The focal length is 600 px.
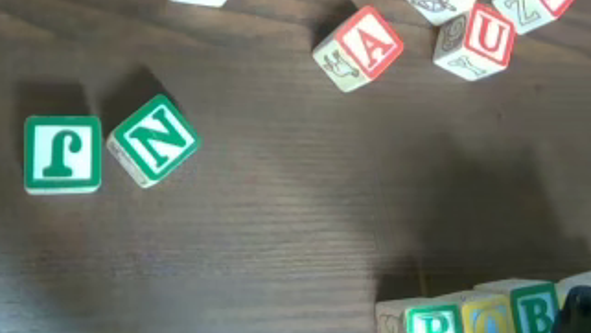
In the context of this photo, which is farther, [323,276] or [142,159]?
[323,276]

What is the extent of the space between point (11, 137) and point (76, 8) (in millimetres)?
69

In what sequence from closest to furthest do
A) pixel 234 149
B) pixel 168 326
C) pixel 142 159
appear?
pixel 142 159
pixel 168 326
pixel 234 149

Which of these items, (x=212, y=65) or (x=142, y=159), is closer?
(x=142, y=159)

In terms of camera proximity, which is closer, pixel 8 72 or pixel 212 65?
pixel 8 72

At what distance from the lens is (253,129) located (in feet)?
1.010

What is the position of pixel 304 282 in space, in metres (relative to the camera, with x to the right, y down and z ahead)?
(0.004, 0.058, 0.309)

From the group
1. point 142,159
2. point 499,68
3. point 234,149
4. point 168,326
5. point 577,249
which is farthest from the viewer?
point 577,249

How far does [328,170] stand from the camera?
1.055 feet

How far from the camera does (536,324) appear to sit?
323 millimetres

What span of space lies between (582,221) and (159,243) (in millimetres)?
261

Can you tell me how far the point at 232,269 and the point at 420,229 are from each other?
4.31 inches

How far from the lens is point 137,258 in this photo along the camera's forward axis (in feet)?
0.917

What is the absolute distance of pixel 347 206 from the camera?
1.061ft

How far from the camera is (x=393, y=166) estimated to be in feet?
1.106

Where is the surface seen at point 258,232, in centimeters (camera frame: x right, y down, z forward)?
(-1.9, 3.2, 30.3)

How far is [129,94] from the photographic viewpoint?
0.937 ft

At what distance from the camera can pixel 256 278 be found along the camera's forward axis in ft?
0.985

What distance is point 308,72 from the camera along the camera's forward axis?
0.324m

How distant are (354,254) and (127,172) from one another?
0.126m

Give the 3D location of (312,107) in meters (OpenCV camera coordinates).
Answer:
(0.008, -0.032, 0.322)

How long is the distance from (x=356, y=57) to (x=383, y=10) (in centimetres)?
6.2

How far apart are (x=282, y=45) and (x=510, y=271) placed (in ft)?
0.608
